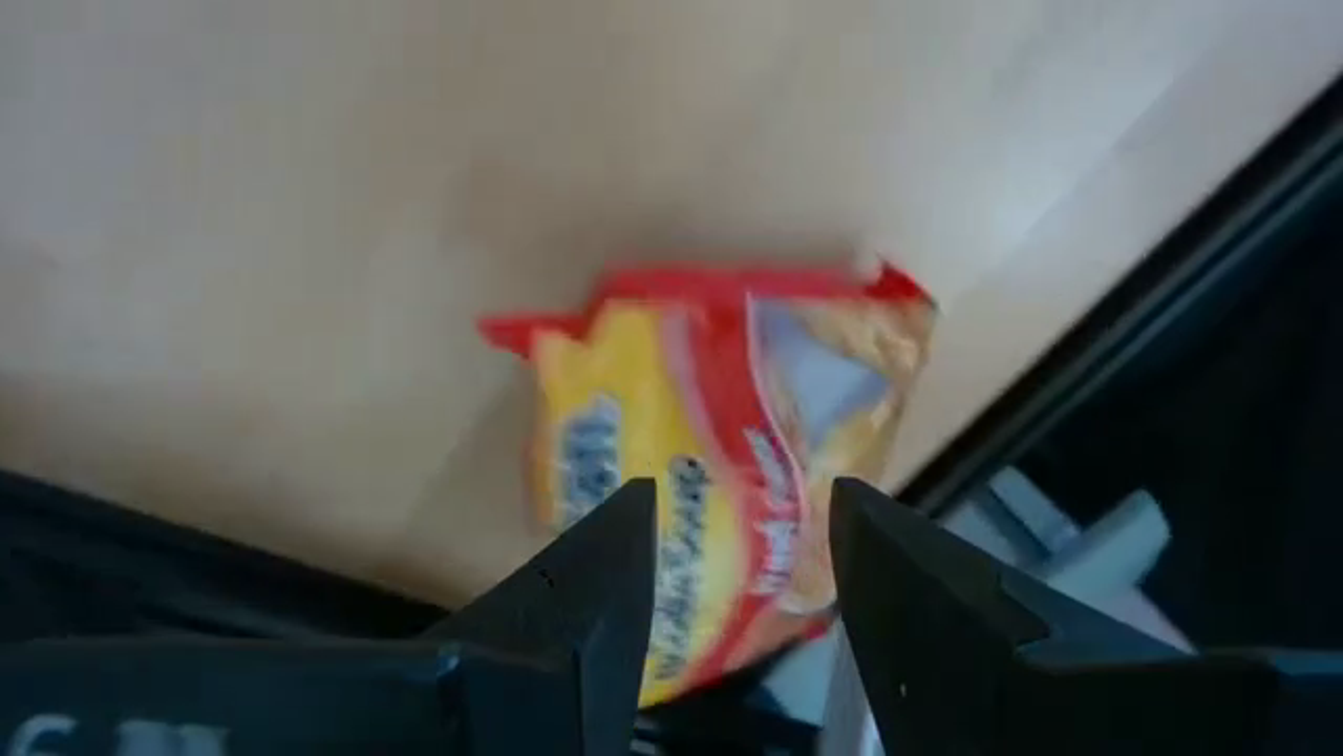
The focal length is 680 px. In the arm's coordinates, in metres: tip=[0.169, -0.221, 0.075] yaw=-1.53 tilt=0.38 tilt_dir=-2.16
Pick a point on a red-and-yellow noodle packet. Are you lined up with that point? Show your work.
Red-and-yellow noodle packet: at (725, 376)
Spot straight below the gripper: (657, 363)
Offset right in the image ~ 0.016 m
Offset up in the image ~ -0.007 m
Image right, in the arm's axes = (cos(yaw), sin(yaw)) = (cos(-1.53), sin(-1.53)) = (0.041, -0.999)
Image up, in the arm's axes = (-sin(yaw), cos(yaw)) = (0.999, 0.041)
Move = offset right * image right + offset up * image up = 0.016 * (0.041, -0.999) + (-0.007) * (0.999, 0.041) = (-0.006, -0.016) m
Goal = tip + move = (0.169, -0.221) + (-0.006, -0.016) = (0.163, -0.237) m
Length of the move = sqrt((-0.006)**2 + (-0.016)**2) = 0.017 m
Lined up (within 0.02 m)? 0.017 < 0.02, so yes
